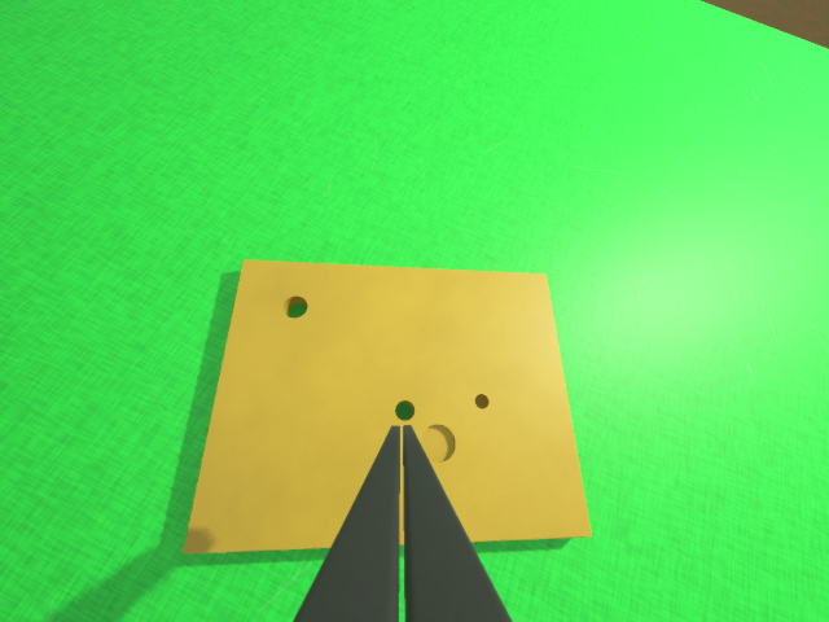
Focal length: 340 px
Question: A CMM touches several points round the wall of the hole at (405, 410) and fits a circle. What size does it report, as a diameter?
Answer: 1.1 centimetres

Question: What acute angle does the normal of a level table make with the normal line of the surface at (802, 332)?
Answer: 0°

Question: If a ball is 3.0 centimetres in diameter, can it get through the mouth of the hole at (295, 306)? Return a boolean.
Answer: false

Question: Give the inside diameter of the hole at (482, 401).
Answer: 0.8 centimetres

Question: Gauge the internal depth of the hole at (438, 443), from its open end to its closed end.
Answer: 0.3 centimetres

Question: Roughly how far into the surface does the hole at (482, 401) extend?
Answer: 0.7 centimetres

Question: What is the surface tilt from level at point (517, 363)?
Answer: 0°

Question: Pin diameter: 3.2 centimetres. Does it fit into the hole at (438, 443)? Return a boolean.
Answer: false

